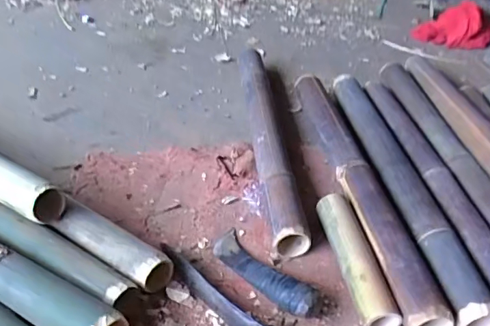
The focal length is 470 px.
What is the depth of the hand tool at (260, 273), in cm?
66.2
